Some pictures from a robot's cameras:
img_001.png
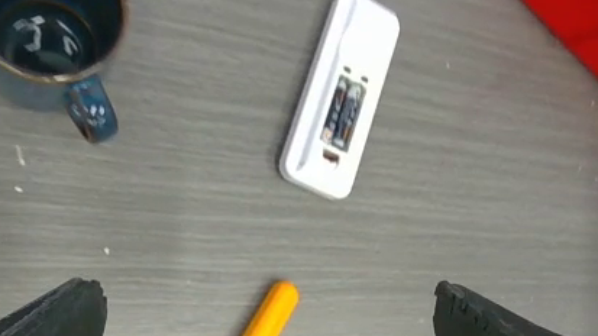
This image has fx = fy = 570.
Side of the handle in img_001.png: left.
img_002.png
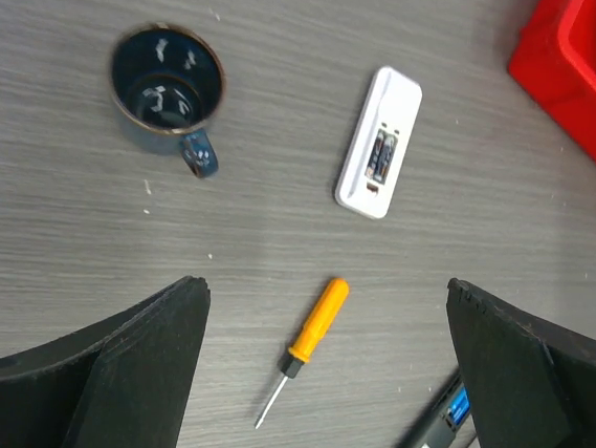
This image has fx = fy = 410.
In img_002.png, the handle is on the left.
